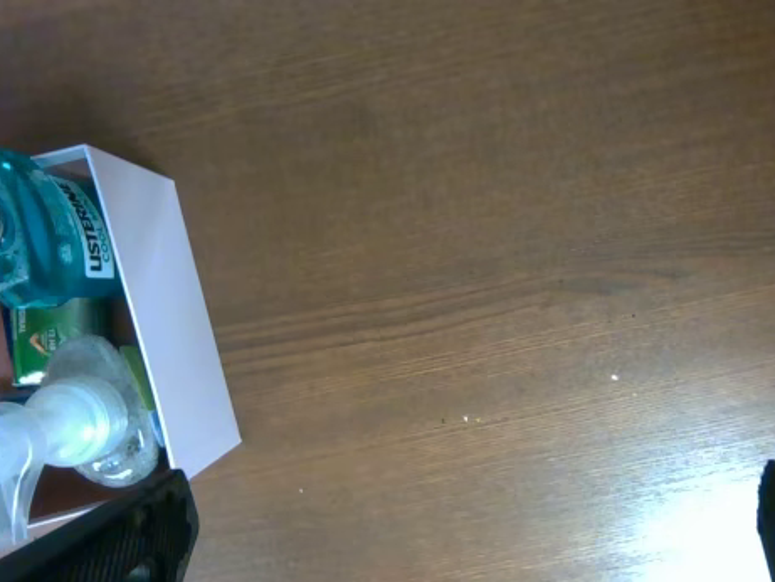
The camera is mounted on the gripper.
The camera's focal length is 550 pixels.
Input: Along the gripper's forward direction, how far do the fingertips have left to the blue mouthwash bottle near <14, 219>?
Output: 16.5 cm
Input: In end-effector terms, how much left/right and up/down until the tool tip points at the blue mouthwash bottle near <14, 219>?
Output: left by 20.1 cm; up by 0.3 cm
